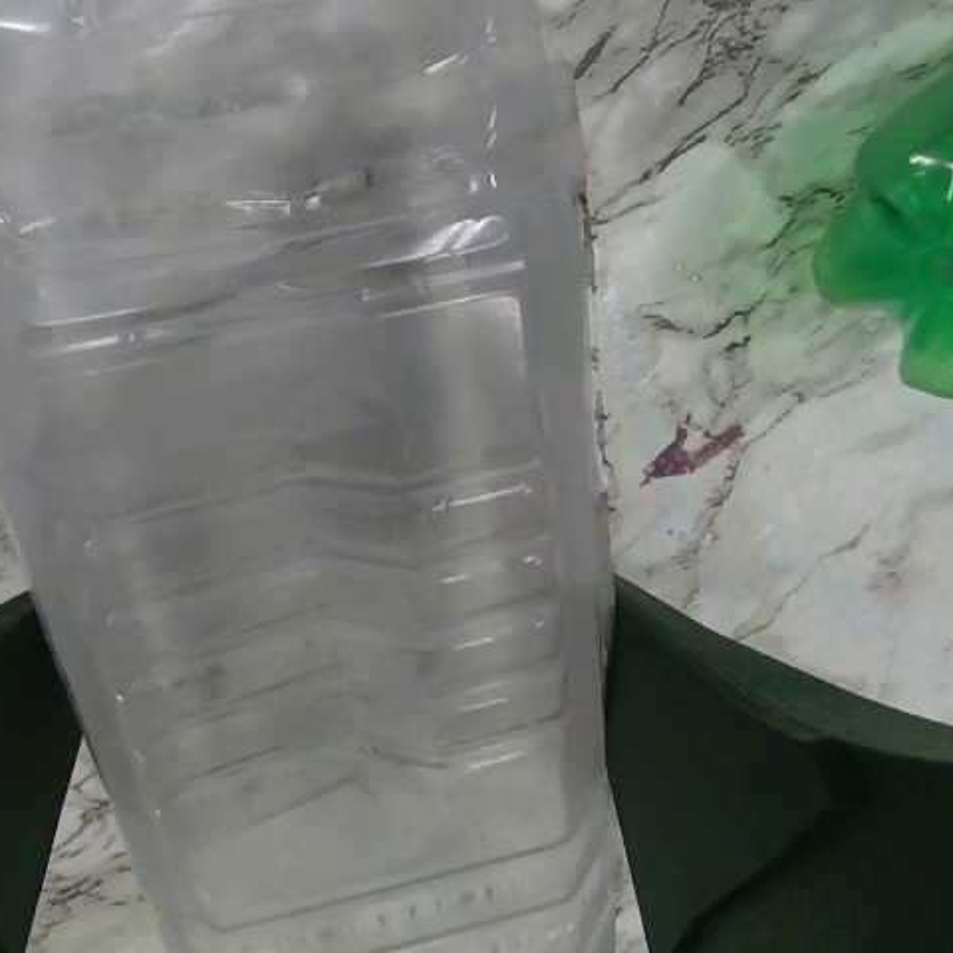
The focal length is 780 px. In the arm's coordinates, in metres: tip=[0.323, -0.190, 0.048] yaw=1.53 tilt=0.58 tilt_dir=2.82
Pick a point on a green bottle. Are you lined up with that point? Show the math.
Green bottle: at (914, 243)
Spot straight below the gripper: (335, 567)
Gap right in the image ≈ 0.103 m
Gap up in the image ≈ 0.062 m
Image right, in the arm's axes = (cos(yaw), sin(yaw)) = (cos(1.53), sin(1.53)) = (0.041, 0.999)
Image up, in the arm's axes = (-sin(yaw), cos(yaw)) = (-0.999, 0.041)
Move = gap right × image right + gap up × image up = 0.103 × (0.041, 0.999) + 0.062 × (-0.999, 0.041) = (-0.058, 0.105) m
Goal = tip + move = (0.323, -0.190) + (-0.058, 0.105) = (0.265, -0.085) m
Distance to move = √((-0.058)² + 0.105²) = 0.120 m
Lined up (within 0.02 m)? 0.120 ≥ 0.02, so no
